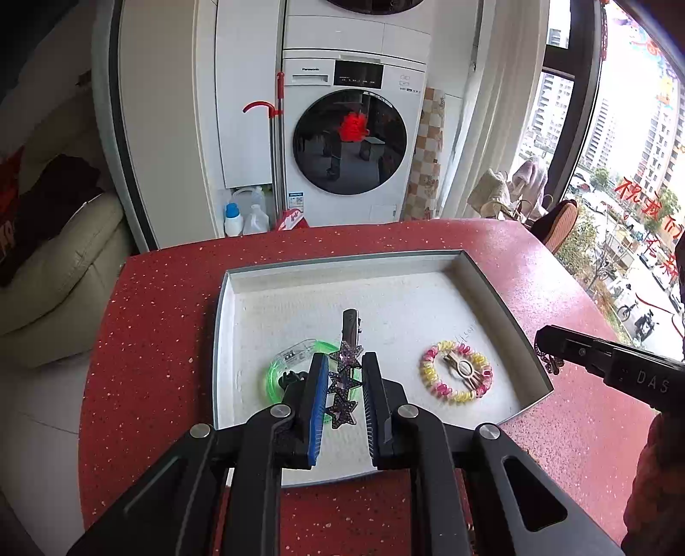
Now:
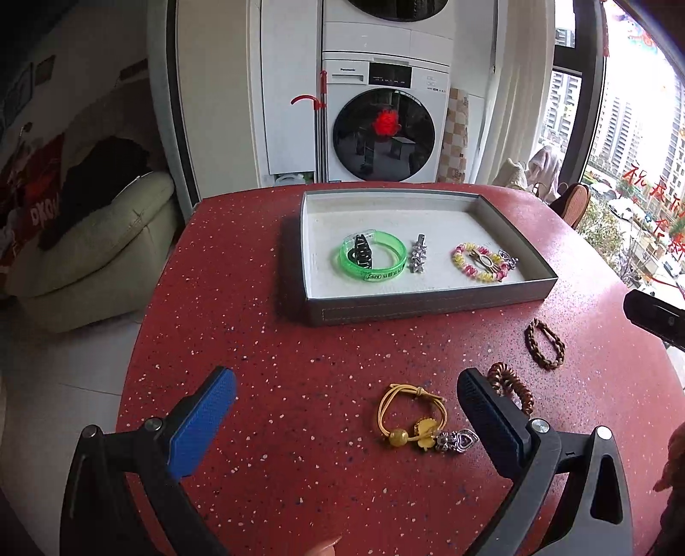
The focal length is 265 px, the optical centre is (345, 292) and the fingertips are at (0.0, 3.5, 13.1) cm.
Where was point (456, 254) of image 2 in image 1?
[426, 364]
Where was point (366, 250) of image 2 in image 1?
[300, 379]
